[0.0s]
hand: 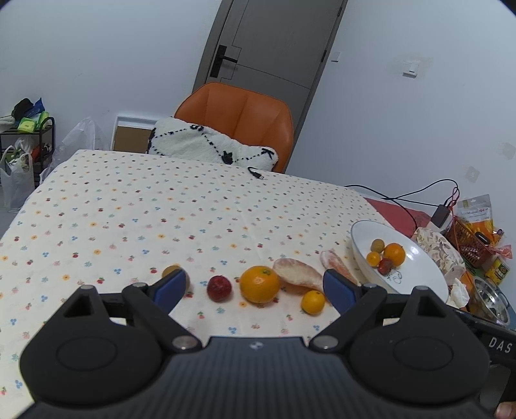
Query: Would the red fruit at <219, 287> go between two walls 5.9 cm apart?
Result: yes
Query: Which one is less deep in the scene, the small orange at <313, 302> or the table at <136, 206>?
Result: small orange
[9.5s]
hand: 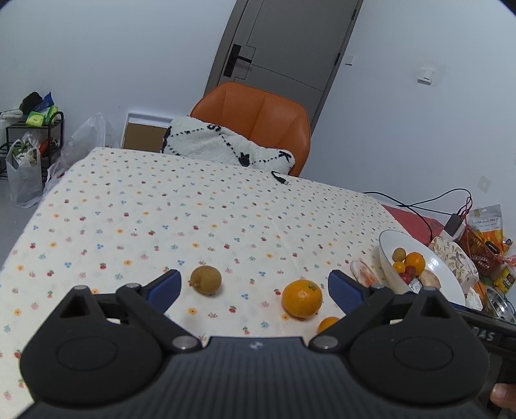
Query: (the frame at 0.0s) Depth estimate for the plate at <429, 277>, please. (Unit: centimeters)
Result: 32.8
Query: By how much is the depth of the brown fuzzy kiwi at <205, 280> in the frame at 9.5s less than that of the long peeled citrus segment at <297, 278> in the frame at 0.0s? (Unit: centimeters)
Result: 3.9
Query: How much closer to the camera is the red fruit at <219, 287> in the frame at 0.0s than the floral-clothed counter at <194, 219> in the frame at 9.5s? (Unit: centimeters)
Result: 8.7
